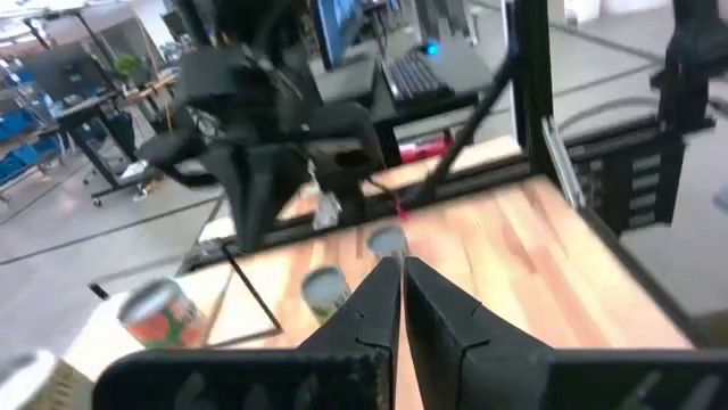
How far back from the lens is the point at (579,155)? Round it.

I'd say 65 cm.

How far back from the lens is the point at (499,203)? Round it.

I'd say 65 cm.

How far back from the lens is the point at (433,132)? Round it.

I'd say 194 cm.

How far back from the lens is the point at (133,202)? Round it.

I'd say 386 cm.

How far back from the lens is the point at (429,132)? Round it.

I'd say 195 cm.

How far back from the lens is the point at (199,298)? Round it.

I'd say 44 cm.

